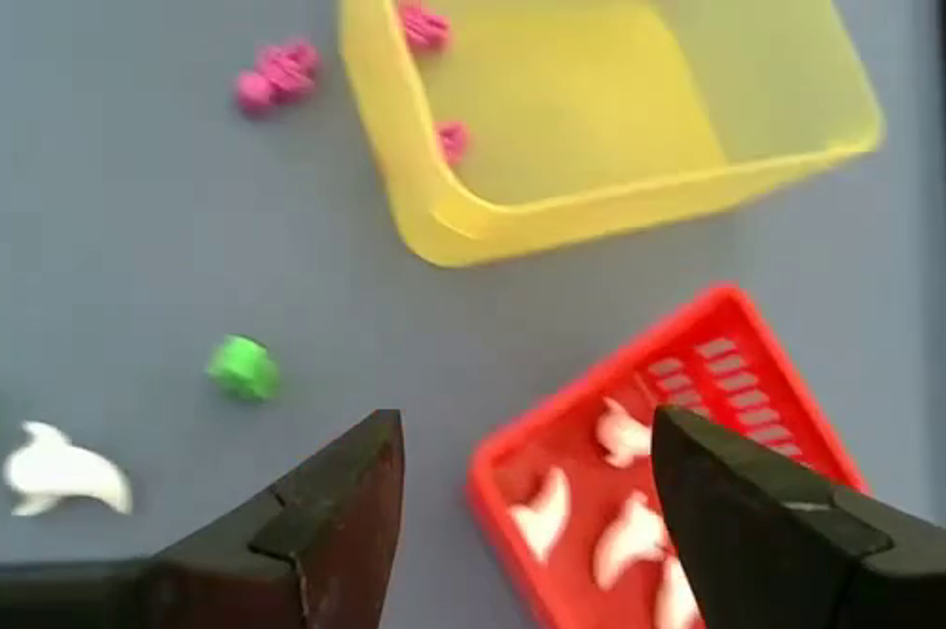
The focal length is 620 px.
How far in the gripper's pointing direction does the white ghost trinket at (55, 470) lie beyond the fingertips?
5 centimeters
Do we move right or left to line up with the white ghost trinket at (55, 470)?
left
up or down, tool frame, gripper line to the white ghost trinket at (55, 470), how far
4 centimeters down
